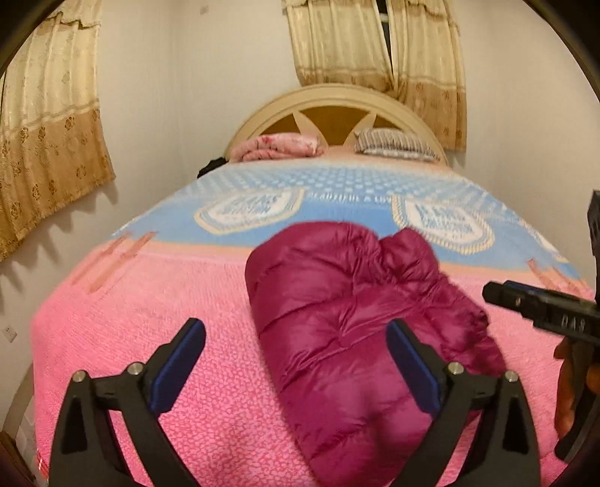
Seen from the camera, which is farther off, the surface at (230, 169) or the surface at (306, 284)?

The surface at (230, 169)

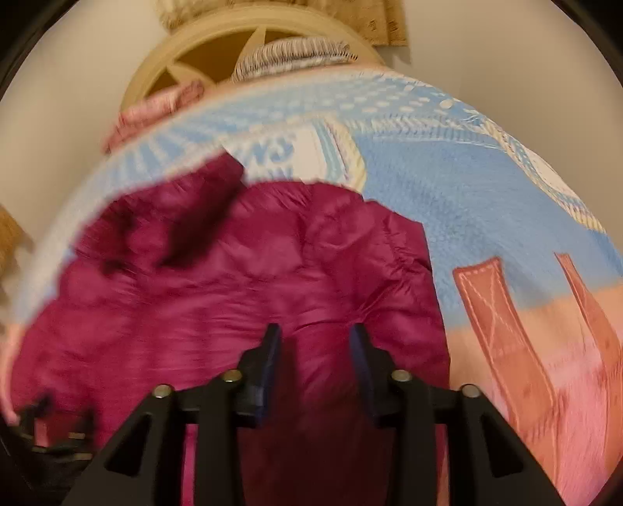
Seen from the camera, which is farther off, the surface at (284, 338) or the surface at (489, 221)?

The surface at (489, 221)

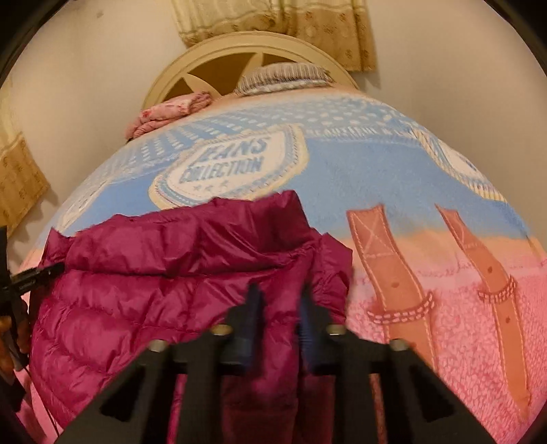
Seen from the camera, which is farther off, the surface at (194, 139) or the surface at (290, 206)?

The surface at (194, 139)

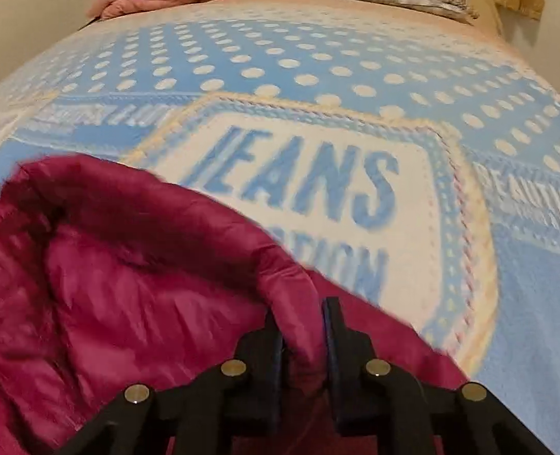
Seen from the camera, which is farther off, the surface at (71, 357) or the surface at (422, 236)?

The surface at (422, 236)

